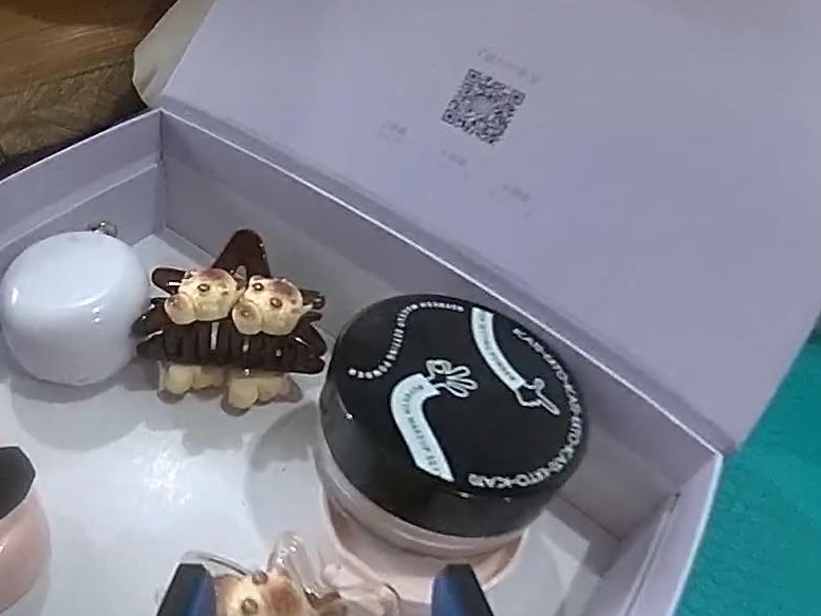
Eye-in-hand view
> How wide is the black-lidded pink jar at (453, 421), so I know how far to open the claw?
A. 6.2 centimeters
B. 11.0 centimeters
A.
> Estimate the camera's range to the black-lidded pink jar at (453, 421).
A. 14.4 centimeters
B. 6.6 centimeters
A.
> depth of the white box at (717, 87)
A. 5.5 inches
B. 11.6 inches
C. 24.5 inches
A.
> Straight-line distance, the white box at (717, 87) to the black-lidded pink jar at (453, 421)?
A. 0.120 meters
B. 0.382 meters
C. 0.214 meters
A.
